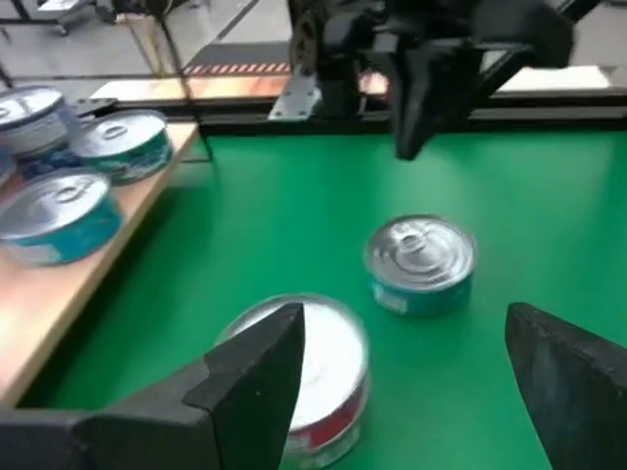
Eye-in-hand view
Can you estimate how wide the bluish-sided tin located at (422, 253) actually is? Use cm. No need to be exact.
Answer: 8 centimetres
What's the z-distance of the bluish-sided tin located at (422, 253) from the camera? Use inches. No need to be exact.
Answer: 13 inches
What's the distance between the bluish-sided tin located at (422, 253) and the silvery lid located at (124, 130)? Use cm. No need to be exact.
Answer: 31 centimetres
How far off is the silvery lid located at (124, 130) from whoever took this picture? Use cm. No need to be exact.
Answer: 41 centimetres
